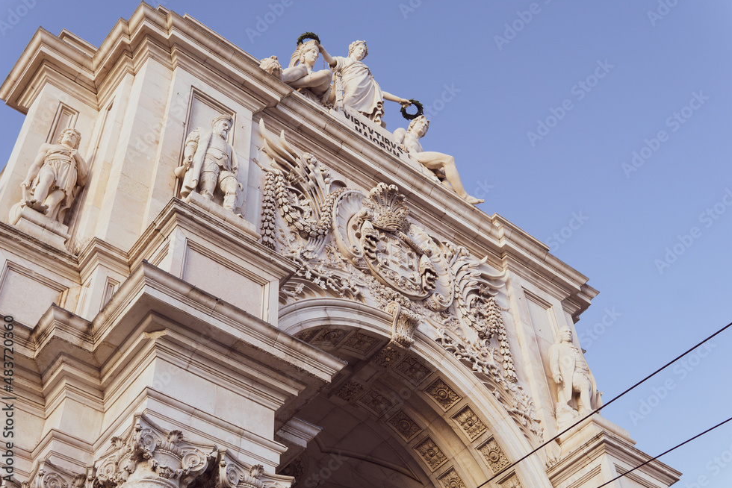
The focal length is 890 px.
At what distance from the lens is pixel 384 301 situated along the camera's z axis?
13.6m

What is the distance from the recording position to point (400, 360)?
1373 cm

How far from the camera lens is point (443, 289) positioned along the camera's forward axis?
1495 centimetres

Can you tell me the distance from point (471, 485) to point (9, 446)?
7526 mm

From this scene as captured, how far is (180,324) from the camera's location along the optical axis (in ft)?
30.0

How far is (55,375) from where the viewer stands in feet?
30.8

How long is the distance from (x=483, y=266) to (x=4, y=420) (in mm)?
9339

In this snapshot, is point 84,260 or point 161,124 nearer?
point 84,260

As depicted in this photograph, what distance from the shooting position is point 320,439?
15.3 meters

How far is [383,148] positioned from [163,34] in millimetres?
4611

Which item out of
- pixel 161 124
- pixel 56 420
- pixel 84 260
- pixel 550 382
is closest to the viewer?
pixel 56 420

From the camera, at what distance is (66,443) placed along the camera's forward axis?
8901 mm

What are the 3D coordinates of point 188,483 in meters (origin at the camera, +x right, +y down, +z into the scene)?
(-1.65, 2.22, 8.23)

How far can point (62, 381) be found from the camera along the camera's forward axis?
30.7 feet

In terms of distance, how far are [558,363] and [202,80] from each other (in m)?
7.73

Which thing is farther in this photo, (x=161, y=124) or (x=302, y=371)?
(x=161, y=124)

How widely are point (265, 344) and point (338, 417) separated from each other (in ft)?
18.6

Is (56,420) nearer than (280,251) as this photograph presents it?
Yes

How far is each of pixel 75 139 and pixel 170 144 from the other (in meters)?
1.33

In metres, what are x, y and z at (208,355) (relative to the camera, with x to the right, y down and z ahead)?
(-1.64, 1.16, 9.20)

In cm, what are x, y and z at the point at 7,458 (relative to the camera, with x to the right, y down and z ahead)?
(-360, 216, 889)

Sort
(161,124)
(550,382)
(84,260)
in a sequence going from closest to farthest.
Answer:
(84,260), (161,124), (550,382)

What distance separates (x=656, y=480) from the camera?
549 inches
